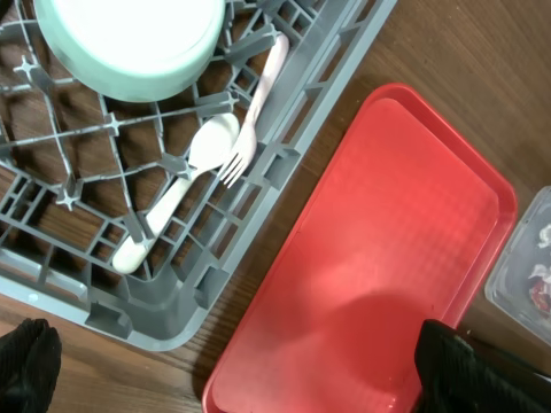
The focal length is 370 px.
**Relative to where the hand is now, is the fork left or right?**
Right

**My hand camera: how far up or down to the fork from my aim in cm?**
Up by 1.4cm

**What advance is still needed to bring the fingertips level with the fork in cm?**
About 24.1cm

